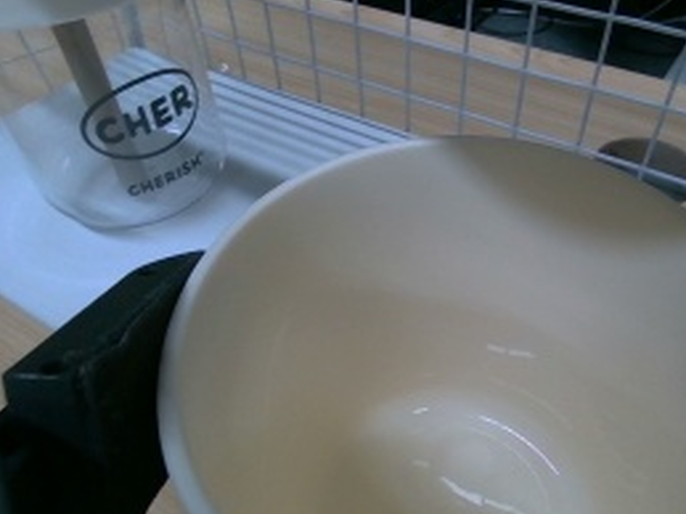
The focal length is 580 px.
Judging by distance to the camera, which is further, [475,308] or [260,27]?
[260,27]

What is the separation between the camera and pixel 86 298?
0.211m

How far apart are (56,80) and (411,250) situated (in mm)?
129

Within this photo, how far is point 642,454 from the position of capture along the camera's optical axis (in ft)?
0.288

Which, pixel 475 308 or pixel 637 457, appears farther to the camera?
pixel 475 308

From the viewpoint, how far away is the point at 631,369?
92mm

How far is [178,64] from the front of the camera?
0.639 feet

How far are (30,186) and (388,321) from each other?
8.04 inches

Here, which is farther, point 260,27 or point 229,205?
point 260,27

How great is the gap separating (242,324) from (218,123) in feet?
0.505

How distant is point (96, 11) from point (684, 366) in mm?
165

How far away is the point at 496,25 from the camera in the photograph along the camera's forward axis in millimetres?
1688

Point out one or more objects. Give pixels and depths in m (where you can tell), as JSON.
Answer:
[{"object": "clear glass jar", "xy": [123, 120]}, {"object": "cream cup", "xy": [475, 372], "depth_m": 0.117}]

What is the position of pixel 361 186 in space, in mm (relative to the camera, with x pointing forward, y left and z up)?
(98, -3, 12)

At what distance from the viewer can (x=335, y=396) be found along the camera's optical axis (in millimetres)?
109

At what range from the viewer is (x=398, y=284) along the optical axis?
0.360ft

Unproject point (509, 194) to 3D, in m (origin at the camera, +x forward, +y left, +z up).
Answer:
(0.098, -0.029, 0.011)

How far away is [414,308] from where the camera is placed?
113 mm
